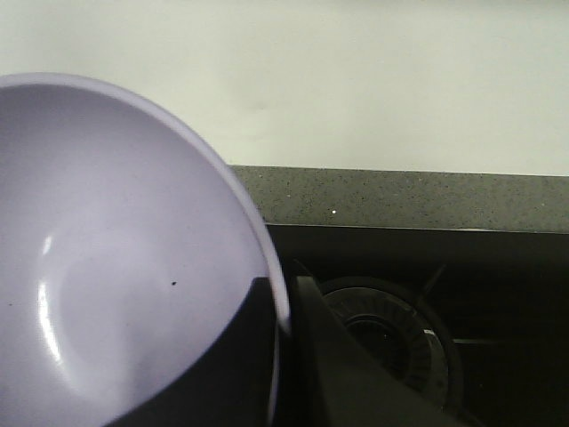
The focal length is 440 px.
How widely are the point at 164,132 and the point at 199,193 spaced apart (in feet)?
0.072

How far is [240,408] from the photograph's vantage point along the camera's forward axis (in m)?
0.062

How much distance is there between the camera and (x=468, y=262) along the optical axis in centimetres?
51.6

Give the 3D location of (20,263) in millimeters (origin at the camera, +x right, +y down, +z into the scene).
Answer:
(-93, 23, 153)

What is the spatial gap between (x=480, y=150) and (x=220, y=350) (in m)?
0.574

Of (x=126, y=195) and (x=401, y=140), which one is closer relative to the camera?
(x=126, y=195)

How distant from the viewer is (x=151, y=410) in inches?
2.39

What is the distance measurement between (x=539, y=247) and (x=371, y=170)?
0.221 meters

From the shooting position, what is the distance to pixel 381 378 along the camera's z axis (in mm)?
73

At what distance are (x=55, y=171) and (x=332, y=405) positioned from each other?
121mm

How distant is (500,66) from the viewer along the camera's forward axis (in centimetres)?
49.3

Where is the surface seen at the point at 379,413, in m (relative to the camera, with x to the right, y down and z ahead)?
(0.012, 0.030, 0.062)

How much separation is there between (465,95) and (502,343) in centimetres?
27.4

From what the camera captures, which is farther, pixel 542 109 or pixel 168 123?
pixel 542 109

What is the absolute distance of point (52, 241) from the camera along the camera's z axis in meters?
0.154

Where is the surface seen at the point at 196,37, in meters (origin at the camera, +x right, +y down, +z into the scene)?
(-0.099, -0.170, 0.473)

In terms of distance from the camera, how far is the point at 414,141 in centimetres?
57.6

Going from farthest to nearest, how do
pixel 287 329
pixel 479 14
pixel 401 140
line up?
1. pixel 401 140
2. pixel 479 14
3. pixel 287 329

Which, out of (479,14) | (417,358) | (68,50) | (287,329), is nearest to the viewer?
(287,329)

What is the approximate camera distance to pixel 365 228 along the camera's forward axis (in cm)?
54.2

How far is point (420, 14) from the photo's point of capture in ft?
1.482

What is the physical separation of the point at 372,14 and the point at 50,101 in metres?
0.393
